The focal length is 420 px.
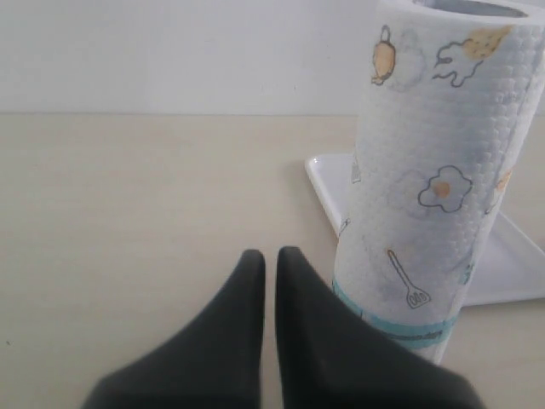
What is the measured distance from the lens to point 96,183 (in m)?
0.478

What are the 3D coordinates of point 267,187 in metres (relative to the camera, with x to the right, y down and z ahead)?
(-0.003, 0.003, 0.493)

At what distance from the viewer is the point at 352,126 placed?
0.660 meters

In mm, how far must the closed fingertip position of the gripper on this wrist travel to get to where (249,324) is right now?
44

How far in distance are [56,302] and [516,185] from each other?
521mm

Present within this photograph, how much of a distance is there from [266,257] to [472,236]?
0.696ft

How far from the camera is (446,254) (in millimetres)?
213

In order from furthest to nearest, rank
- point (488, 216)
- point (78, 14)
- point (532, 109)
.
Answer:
point (78, 14) > point (488, 216) > point (532, 109)

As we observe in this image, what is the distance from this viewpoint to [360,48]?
0.630m

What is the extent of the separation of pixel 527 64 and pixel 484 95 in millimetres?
19

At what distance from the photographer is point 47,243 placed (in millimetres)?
391

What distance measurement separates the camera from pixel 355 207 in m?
0.229

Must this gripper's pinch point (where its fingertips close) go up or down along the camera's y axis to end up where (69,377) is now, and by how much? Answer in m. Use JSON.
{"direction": "down", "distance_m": 0.096}

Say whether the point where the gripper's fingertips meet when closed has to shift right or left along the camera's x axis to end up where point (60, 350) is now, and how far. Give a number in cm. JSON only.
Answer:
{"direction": "left", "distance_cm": 15.0}

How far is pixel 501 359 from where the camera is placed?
0.315 m

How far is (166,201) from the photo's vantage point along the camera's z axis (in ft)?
1.502

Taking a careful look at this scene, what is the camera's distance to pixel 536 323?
0.346 meters

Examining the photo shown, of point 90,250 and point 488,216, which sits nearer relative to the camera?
point 488,216

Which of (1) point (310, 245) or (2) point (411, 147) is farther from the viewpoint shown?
(1) point (310, 245)

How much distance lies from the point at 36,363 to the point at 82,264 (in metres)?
0.097

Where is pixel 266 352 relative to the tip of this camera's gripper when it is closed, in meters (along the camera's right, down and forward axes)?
(-0.005, 0.091, 0.191)

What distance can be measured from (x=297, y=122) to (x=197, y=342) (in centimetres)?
60.8

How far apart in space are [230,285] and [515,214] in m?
0.473

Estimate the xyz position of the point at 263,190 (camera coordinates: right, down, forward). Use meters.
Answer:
(-0.008, 0.006, 0.488)

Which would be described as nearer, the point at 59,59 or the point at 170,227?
the point at 170,227

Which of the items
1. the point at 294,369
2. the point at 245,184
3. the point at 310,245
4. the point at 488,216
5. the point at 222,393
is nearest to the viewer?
the point at 222,393

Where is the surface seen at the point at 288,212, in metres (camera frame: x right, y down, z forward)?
(0.019, 0.029, 0.453)
